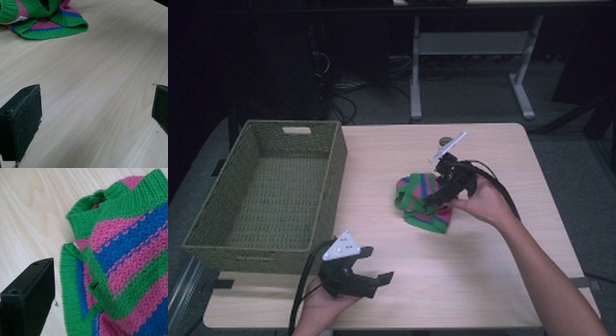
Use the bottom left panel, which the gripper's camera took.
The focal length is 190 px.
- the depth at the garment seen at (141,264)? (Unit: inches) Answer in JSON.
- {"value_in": 4.6}
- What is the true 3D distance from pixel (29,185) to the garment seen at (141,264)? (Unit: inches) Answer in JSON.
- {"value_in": 6.9}
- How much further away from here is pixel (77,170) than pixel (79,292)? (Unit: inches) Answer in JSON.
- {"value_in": 1.8}
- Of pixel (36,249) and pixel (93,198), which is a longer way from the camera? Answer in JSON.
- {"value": "pixel (36,249)"}
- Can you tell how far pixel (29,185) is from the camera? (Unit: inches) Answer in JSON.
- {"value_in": 9.0}
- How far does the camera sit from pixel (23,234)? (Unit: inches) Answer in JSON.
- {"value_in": 8.3}
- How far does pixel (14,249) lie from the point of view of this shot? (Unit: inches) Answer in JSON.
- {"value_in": 8.1}
